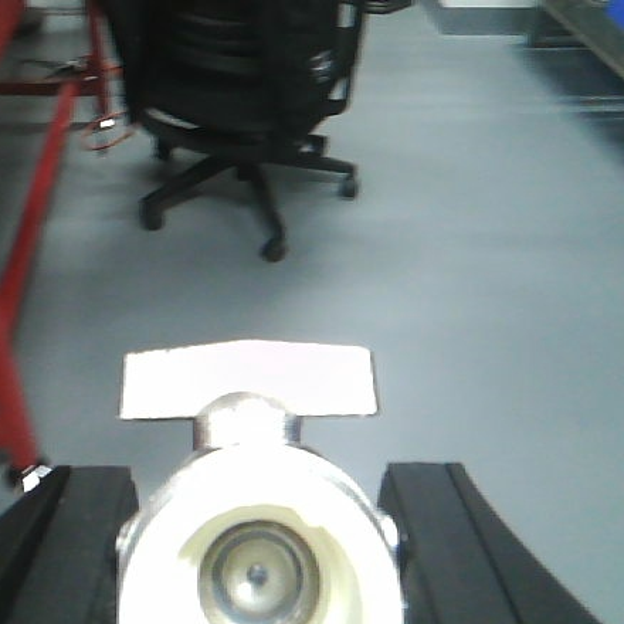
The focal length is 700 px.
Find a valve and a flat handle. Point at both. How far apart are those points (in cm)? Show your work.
Valve: pixel (258, 575), depth ≈ 10.5 cm
Flat handle: pixel (250, 380), depth ≈ 13.3 cm
Difference across the image ≈ 2.6 cm
Depth difference = 13.3 - 10.5 = 2.8 cm
Straight-line distance = √(difference across the image² + depth difference²) = √(2.6² + 2.8²) = 3.8 cm
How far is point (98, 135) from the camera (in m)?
2.164
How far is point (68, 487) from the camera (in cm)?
10.7
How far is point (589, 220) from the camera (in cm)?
192.1
